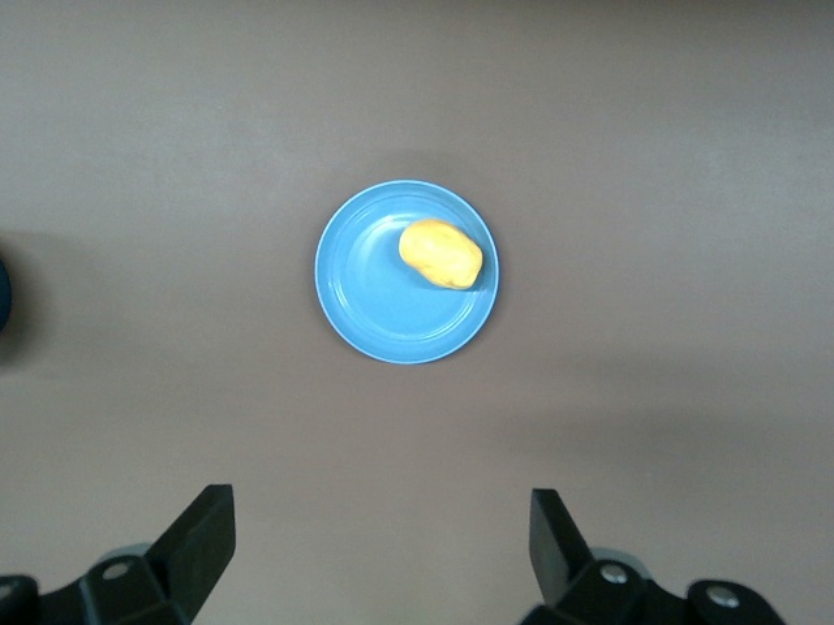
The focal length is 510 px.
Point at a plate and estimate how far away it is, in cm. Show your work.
Position in the image: (400, 319)
Edges: (407, 180), (407, 363)
Size in the image = 363 - 180 = 183 px
Physical size ≈ 20.1 cm
Distance from the camera = focal length · physical size / size in the image = 510 · 20.1 / 183 = 56.0 cm
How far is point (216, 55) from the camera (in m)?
0.552
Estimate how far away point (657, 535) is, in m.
0.596
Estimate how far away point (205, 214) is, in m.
0.576
